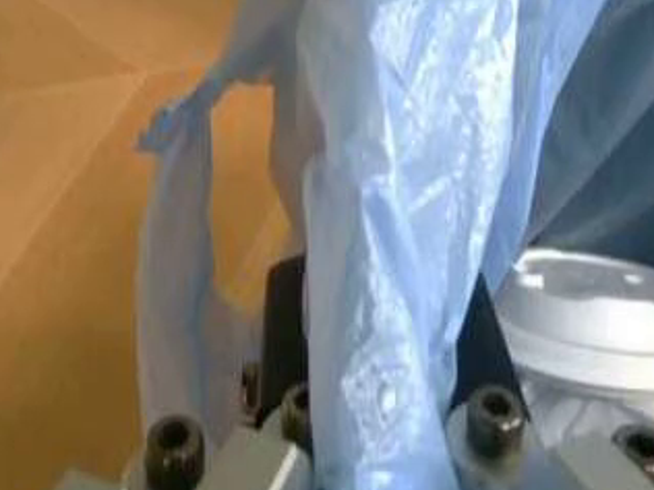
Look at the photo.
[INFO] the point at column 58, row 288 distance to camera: 47.9cm
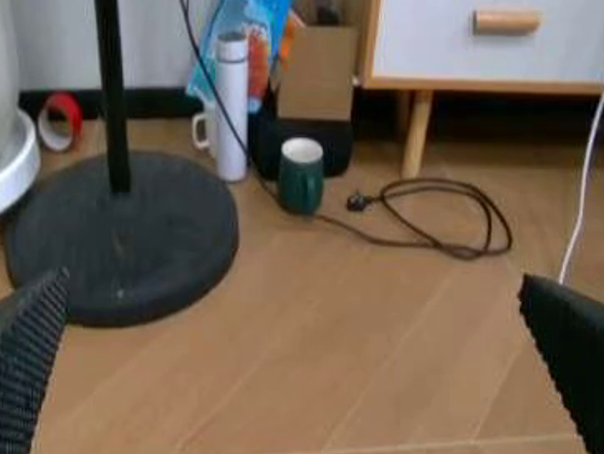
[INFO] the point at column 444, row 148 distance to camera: 132.9cm
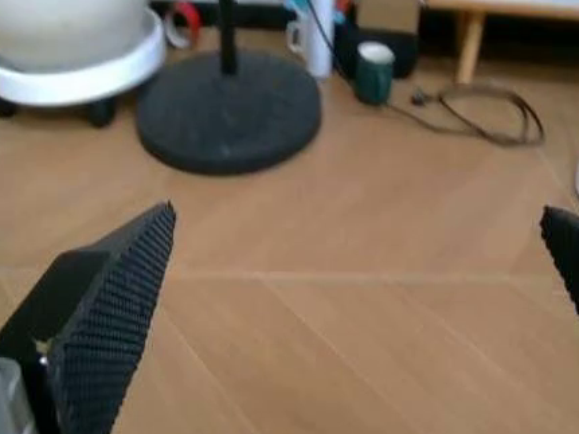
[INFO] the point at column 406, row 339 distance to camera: 62.5cm
